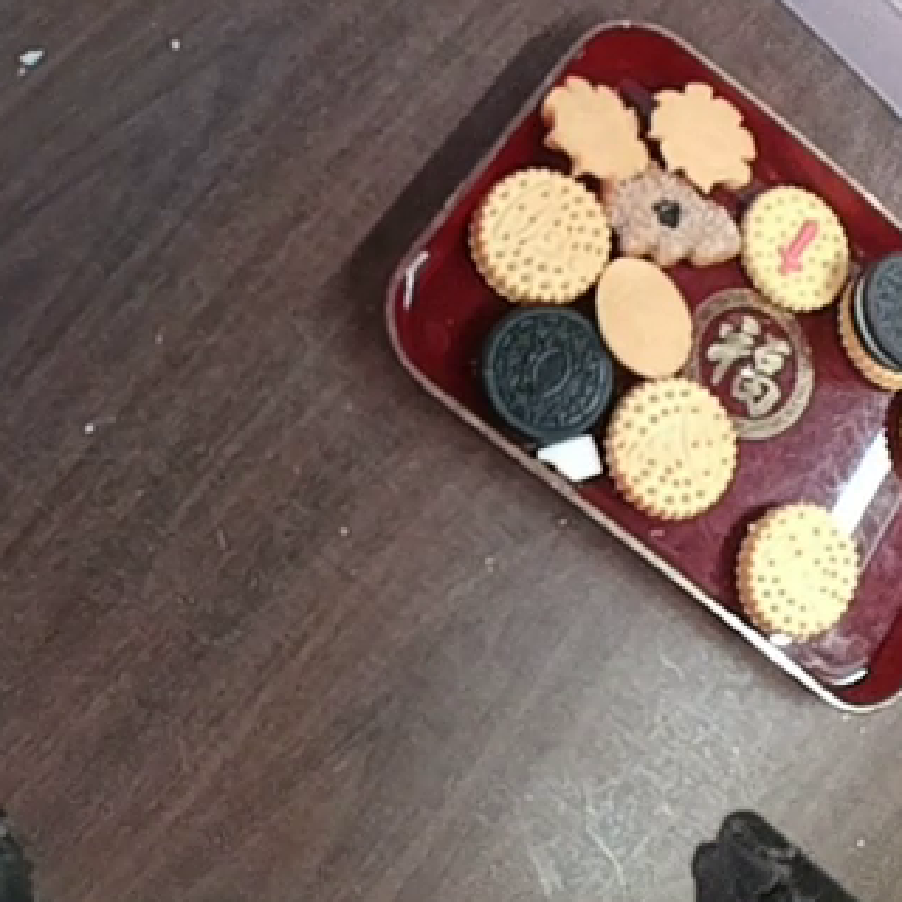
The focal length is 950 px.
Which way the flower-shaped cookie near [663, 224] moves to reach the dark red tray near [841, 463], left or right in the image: right.
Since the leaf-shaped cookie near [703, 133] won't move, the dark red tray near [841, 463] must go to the left in the image to meet it.
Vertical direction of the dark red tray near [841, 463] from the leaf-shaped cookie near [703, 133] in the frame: down
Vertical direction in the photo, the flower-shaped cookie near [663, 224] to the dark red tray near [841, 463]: down.
